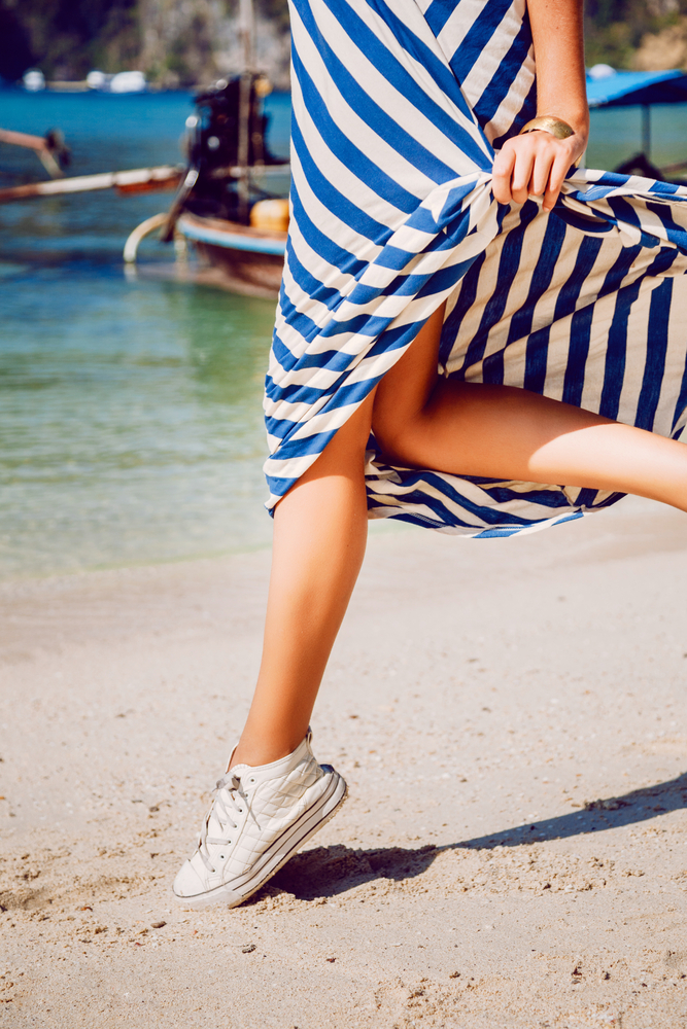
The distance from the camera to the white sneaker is 6.0 ft.
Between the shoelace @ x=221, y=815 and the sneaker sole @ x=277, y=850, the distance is 0.3 ft.
